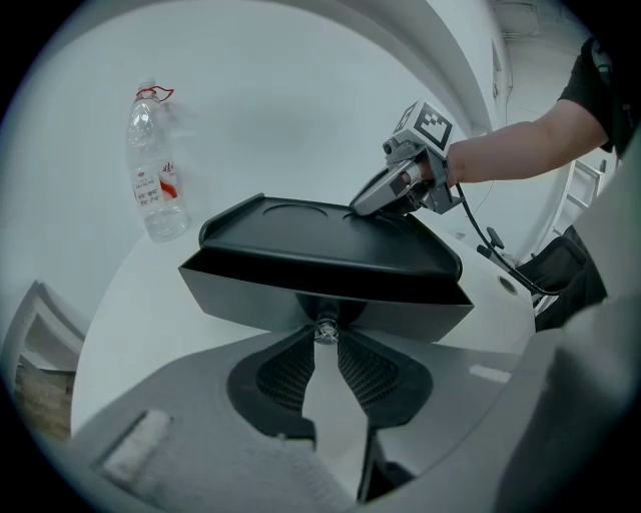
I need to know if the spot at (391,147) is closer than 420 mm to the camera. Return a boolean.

True

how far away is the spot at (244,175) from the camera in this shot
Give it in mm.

Around 309 mm

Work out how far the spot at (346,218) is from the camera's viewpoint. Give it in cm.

Around 19.0 cm

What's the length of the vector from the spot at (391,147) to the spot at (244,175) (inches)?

Around 12.2 in

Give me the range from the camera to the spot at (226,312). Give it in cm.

Around 12.7 cm

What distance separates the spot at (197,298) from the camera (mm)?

Around 123 mm

